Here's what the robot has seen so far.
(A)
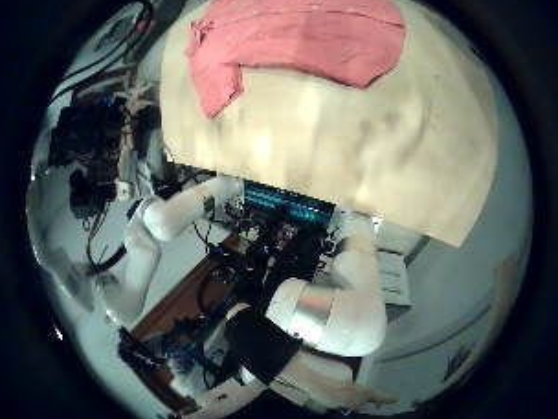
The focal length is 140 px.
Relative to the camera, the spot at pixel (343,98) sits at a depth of 8.0 inches.
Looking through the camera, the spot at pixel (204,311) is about 19.5 inches away.
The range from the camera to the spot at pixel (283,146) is 12.3 inches.
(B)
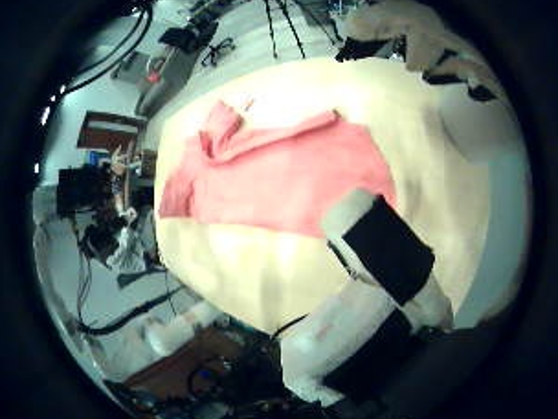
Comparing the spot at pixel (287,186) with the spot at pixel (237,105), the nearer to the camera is the spot at pixel (287,186).
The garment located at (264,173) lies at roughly 11.1 inches from the camera.
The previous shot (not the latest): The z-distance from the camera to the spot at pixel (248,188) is 19.3 inches.
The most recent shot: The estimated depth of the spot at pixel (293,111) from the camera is 10.1 inches.
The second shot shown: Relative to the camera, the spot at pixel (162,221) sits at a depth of 20.8 inches.
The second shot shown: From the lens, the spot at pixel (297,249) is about 10.9 inches away.
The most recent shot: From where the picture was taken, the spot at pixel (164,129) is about 20.0 inches away.
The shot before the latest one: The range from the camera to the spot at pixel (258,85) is 10.0 inches.
